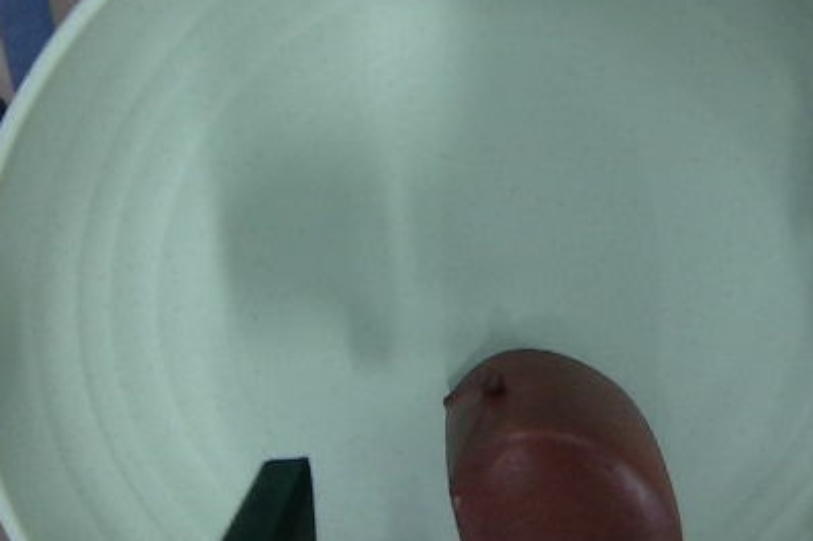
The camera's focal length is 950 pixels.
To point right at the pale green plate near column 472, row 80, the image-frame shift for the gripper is up.
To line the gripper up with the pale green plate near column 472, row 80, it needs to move twenty millimetres left.
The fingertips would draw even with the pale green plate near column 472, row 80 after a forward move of thirty-one millimetres.
